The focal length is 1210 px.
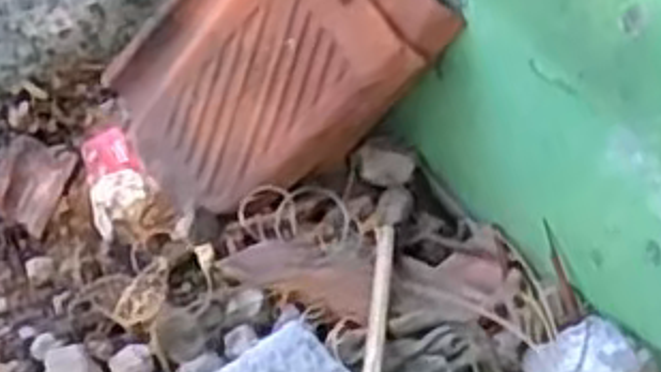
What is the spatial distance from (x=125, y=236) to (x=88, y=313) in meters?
0.084

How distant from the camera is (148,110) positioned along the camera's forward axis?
118.3 centimetres

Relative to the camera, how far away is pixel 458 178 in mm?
1140

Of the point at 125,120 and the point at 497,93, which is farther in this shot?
the point at 125,120

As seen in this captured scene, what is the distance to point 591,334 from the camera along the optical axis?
100.9cm

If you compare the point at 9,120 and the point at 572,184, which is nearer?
the point at 572,184

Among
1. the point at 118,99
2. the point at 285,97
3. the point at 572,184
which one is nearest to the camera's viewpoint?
the point at 572,184

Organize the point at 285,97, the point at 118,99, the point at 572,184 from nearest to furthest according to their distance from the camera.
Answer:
the point at 572,184 < the point at 285,97 < the point at 118,99

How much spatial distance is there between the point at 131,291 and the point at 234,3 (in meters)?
0.284

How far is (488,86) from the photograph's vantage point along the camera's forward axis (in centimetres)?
103.7

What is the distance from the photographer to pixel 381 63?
1.029m

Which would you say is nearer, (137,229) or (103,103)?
(137,229)

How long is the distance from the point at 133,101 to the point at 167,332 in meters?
0.276

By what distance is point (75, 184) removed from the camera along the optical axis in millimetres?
1157

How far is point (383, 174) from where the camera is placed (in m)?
1.162

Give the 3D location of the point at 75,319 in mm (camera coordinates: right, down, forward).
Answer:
(-223, 117, 1051)

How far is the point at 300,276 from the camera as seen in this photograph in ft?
3.514

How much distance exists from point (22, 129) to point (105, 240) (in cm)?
15.4

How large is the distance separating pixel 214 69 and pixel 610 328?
16.81 inches

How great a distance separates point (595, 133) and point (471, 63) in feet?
0.473

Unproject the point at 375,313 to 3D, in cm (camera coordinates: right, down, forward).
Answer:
(3.7, 10.6, 101.5)

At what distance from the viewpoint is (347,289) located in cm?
107.2

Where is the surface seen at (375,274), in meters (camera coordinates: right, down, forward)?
(0.039, 0.078, 1.062)
